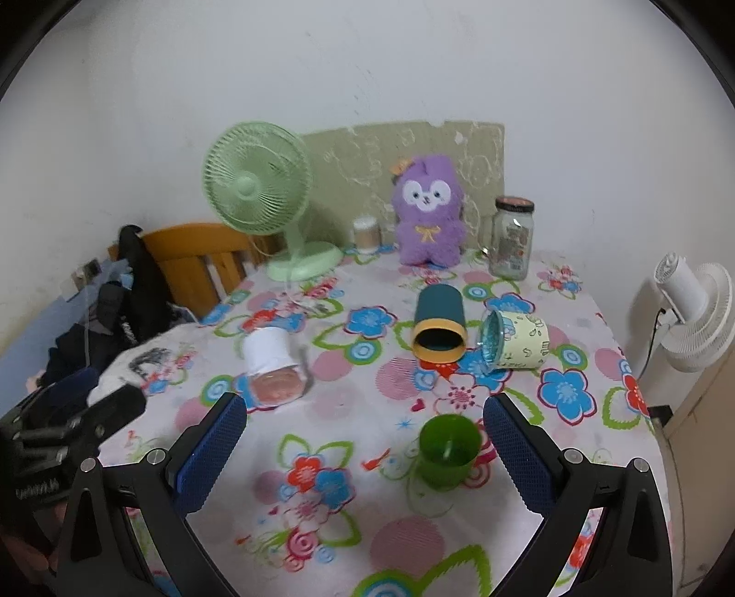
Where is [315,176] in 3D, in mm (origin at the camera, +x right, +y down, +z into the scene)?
(-115, -319, 591)

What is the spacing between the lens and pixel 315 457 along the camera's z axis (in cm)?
24.6

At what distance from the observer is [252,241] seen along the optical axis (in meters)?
0.659

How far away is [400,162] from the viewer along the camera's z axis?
51.7cm

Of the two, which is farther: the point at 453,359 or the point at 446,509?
the point at 453,359

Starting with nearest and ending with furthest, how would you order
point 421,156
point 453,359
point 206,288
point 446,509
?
point 446,509 < point 453,359 < point 421,156 < point 206,288

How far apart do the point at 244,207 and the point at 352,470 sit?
0.440 m

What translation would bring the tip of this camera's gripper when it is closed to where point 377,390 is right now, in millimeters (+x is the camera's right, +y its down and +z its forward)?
(13, 49, 179)

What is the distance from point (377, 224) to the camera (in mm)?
599

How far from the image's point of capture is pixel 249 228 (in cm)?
48.6

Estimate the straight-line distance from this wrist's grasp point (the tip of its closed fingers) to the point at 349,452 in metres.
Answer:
0.153

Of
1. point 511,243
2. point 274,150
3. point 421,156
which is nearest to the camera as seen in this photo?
point 274,150

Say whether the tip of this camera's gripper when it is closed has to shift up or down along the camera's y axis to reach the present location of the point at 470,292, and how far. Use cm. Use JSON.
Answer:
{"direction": "up", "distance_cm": 7.2}

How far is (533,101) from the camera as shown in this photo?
1.213 ft

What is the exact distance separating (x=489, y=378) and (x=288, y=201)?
16.09 inches

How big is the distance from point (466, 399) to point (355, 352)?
15.3 cm

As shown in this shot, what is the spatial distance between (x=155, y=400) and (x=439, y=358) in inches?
15.92

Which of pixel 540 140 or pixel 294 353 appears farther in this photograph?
pixel 540 140

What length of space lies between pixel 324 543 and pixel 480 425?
0.598ft

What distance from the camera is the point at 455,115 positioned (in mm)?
441

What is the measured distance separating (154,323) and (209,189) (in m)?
0.642

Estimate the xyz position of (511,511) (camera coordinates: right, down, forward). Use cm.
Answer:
(12.2, 16.5, 17.1)

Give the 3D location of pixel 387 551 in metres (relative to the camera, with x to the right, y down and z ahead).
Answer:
(0.017, 0.187, 0.164)

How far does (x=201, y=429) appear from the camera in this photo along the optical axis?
7.9 centimetres

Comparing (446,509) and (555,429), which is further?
(555,429)

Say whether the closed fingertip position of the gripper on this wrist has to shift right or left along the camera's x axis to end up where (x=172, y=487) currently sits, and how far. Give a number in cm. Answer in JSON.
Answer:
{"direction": "left", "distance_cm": 5.5}

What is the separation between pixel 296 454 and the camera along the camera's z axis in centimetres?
25.0
